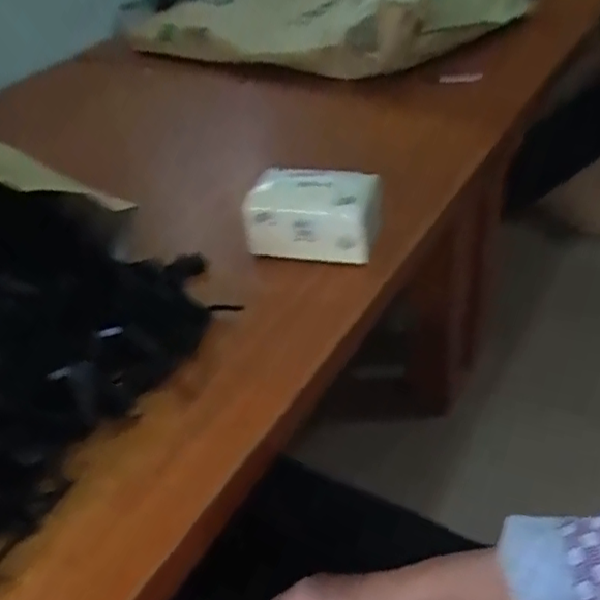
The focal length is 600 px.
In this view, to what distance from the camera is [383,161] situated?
1039mm

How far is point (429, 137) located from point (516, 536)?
641 mm

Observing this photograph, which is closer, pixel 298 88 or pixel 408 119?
pixel 408 119

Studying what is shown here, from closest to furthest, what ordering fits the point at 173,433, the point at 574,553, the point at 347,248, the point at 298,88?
the point at 574,553 → the point at 173,433 → the point at 347,248 → the point at 298,88

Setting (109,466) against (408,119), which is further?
(408,119)

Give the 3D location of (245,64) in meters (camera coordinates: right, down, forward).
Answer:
(-0.103, -0.448, 1.142)

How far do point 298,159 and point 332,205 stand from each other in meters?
0.590

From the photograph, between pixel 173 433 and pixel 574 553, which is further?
pixel 173 433

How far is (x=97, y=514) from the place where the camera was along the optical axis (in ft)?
1.505

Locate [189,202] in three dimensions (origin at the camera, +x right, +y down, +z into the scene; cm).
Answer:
(-24.3, -21.5, 132.1)

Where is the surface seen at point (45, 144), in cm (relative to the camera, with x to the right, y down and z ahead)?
(-56.9, -34.8, 134.0)

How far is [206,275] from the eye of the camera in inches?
26.85

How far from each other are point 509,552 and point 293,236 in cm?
36.5

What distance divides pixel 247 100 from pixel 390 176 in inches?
12.98

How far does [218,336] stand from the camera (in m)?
0.591

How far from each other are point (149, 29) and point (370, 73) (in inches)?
23.15

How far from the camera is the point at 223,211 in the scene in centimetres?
131.3

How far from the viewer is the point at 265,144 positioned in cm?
119.0

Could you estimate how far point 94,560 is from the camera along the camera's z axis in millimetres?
432

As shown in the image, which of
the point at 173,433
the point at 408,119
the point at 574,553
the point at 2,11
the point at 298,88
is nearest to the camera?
the point at 574,553

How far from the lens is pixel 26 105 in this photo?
129.9 cm

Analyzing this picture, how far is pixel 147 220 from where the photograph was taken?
1.371 metres

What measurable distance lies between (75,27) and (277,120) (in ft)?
1.855
